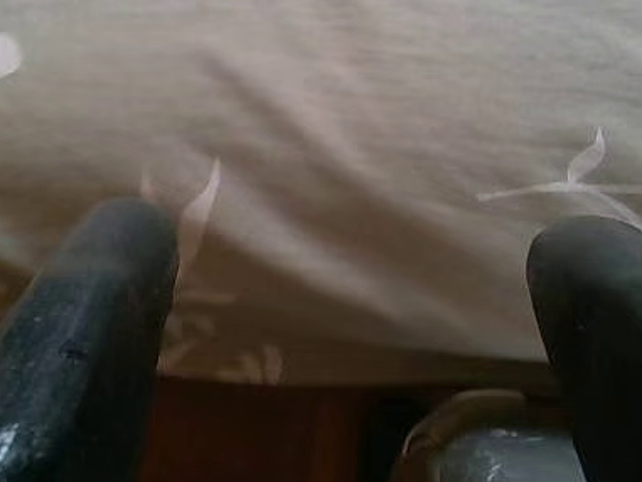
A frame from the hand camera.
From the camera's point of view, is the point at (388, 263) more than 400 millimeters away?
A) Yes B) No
B
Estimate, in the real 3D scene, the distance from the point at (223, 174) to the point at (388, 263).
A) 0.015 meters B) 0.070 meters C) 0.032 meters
B
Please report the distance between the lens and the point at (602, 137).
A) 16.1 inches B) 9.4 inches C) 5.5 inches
B
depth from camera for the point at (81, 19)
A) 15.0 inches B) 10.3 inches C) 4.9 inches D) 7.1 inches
B
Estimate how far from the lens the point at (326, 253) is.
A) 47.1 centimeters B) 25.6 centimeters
B
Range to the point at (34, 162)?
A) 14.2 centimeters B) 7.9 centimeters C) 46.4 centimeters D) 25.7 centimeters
D
